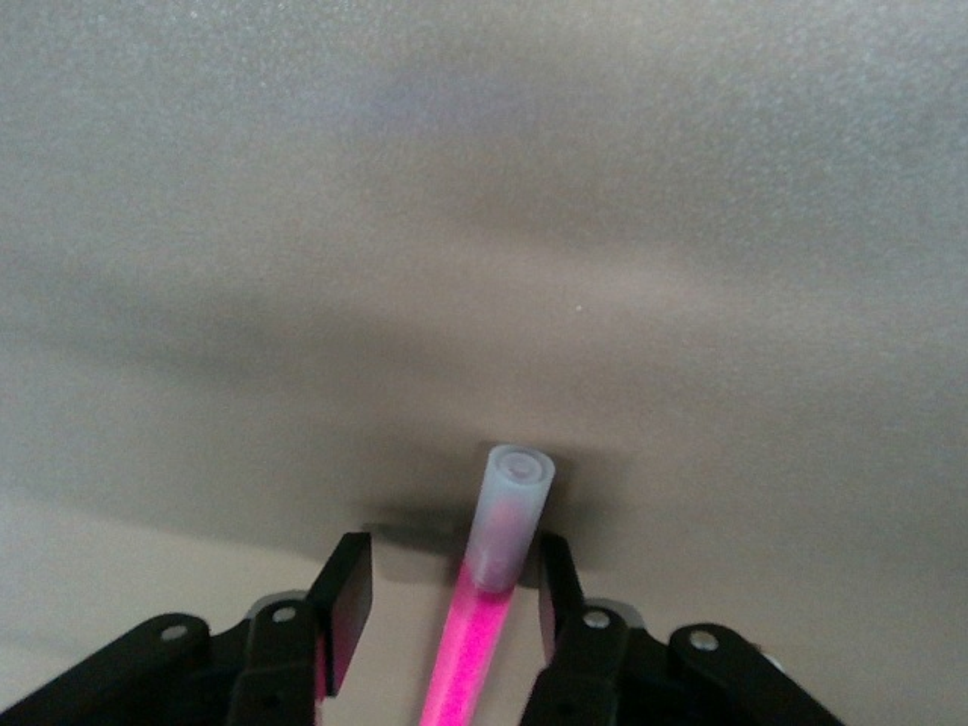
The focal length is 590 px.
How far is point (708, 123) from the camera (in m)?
0.100
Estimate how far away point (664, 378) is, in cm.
12.5
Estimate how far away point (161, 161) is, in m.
0.115
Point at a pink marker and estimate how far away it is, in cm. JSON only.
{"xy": [519, 472], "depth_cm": 13.3}
